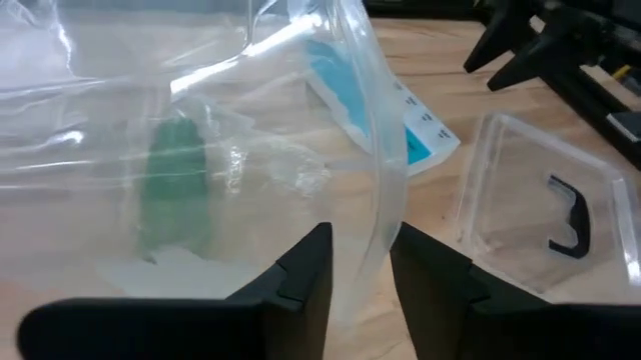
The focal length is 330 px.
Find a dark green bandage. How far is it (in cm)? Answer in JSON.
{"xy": [176, 185], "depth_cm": 26.3}
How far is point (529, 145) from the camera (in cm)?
40.2
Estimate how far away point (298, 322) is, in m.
0.054
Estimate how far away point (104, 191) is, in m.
0.246
